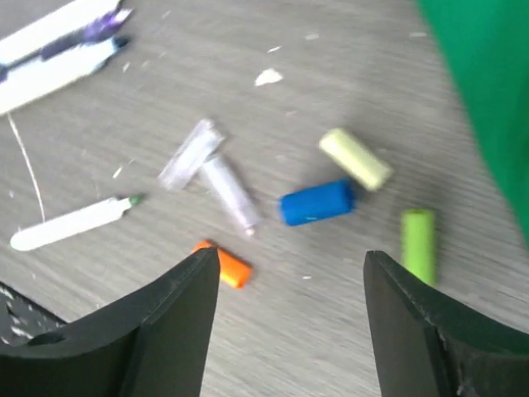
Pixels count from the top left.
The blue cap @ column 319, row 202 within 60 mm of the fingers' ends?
Yes.
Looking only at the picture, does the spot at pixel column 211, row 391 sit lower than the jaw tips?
Yes.
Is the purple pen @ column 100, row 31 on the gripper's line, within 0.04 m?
No.
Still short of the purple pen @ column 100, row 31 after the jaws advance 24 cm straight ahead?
No.
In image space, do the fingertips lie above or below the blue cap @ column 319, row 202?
Below.
